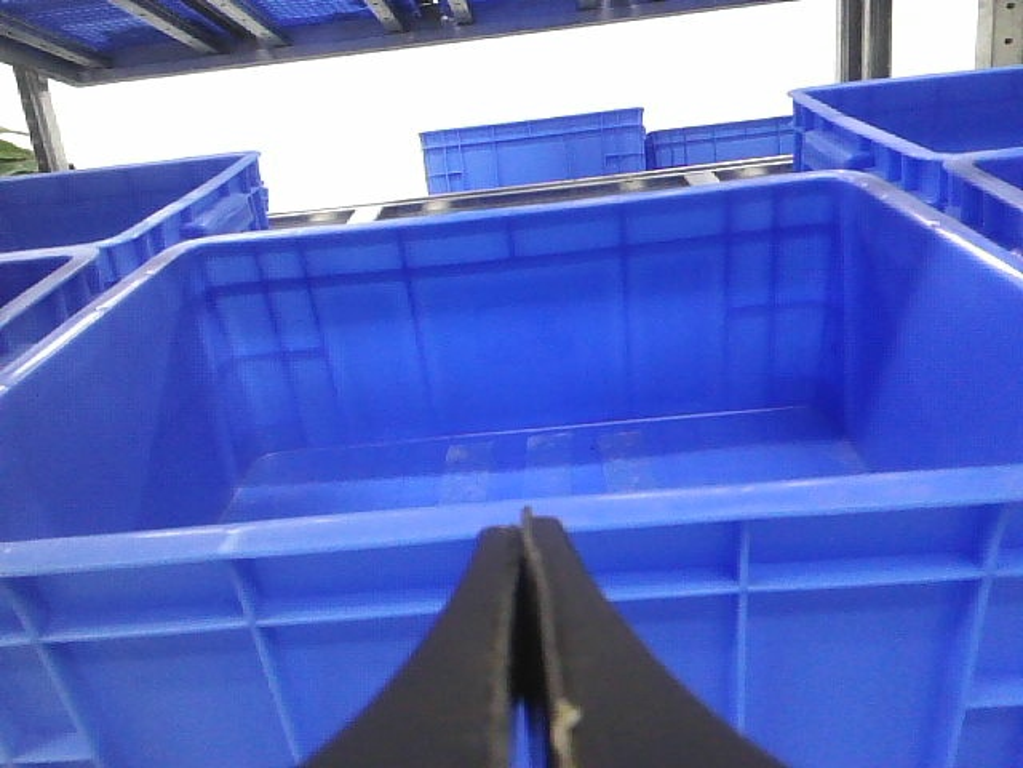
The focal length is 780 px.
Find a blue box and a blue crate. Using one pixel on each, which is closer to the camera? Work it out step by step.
Blue box: pixel (93, 207), depth ~ 81.6 cm
Blue crate: pixel (601, 143), depth ~ 142.2 cm
Depths: 81.6 < 142.2
Answer: blue box
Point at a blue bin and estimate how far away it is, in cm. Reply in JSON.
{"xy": [261, 455], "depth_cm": 54.7}
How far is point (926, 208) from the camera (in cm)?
38.9
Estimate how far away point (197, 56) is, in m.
2.005
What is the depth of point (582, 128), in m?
1.415
